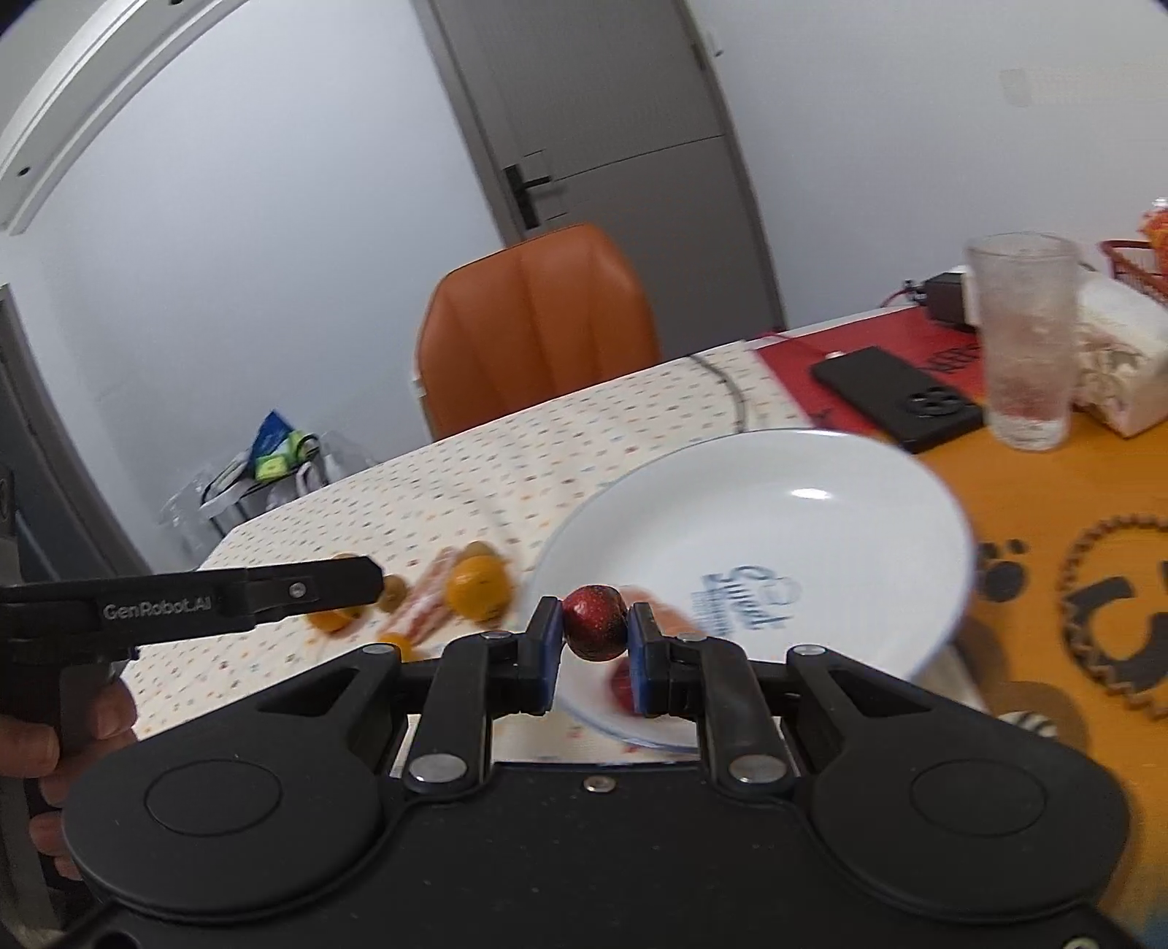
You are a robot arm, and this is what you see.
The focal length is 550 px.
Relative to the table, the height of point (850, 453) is 0.038 metres.
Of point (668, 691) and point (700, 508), point (668, 691) is higher.
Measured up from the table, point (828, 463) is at 0.033 metres.
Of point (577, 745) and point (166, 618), point (577, 745) is lower.
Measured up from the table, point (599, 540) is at 0.027 metres.
